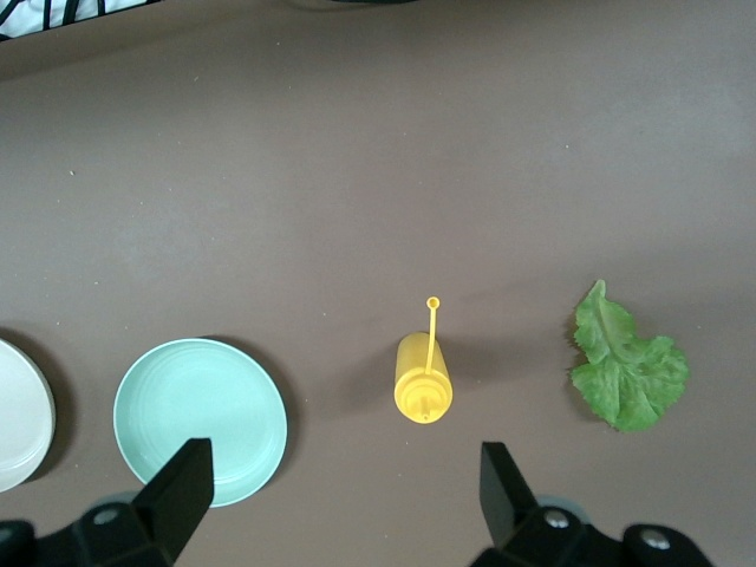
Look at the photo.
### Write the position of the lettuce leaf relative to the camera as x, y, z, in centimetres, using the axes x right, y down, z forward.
[27.6, 10.1, 49.6]

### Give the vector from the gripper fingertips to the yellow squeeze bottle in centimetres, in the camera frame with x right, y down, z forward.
[4.5, 2.0, 20.4]

